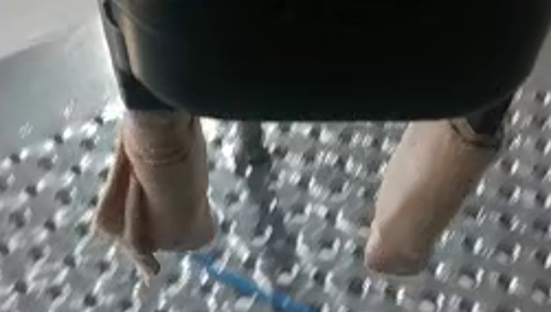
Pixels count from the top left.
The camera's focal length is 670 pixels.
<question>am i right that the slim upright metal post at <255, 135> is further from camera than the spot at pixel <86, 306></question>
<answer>Yes</answer>
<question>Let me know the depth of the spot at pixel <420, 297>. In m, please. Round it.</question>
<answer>0.26 m</answer>
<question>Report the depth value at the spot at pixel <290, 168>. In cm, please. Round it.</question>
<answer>29 cm</answer>
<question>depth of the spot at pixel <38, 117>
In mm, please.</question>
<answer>307 mm</answer>
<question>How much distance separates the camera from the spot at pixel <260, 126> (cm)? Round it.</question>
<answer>30 cm</answer>
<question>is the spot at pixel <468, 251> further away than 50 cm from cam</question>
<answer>No</answer>
